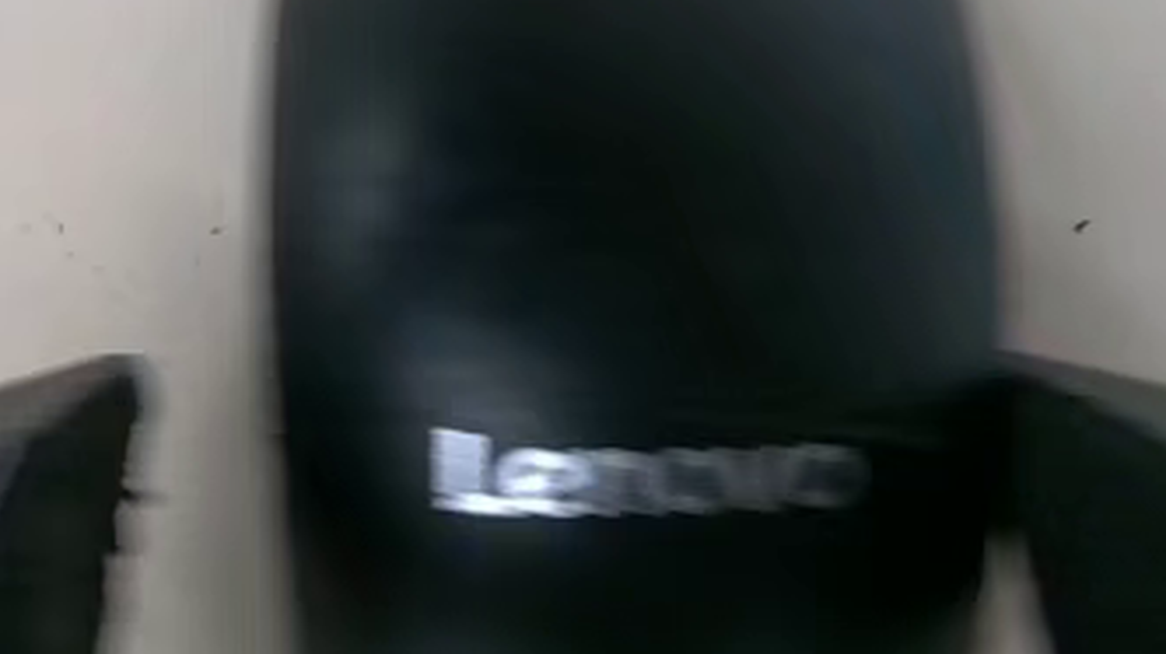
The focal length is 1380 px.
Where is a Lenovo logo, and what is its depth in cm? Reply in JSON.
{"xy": [779, 477], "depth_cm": 8.8}
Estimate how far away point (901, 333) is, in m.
0.09
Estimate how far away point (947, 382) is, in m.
0.10
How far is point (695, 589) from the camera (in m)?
0.09
